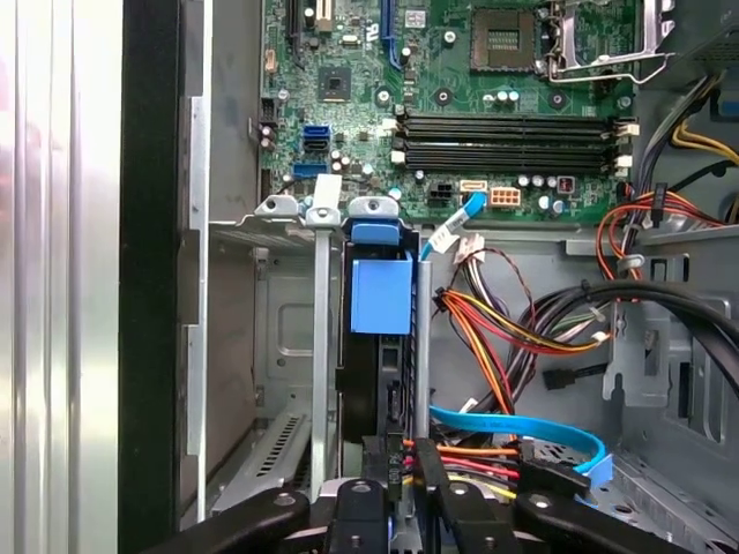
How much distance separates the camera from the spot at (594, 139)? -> 11.4in
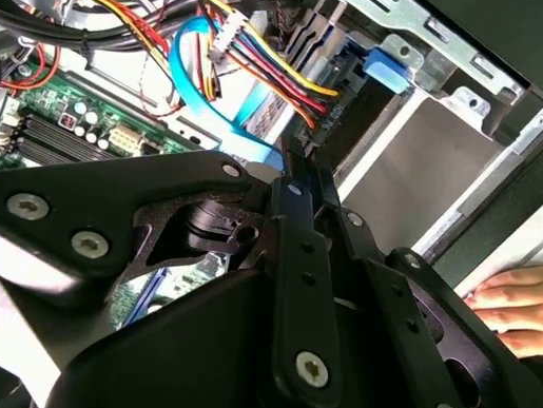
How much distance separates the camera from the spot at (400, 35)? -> 5.8in
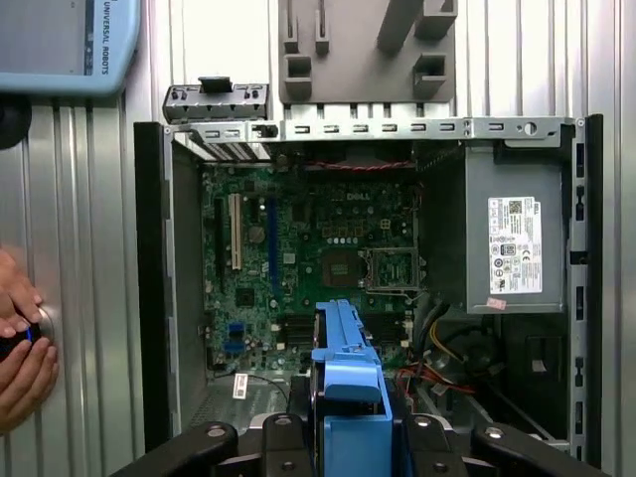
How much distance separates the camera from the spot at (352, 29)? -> 18.1in
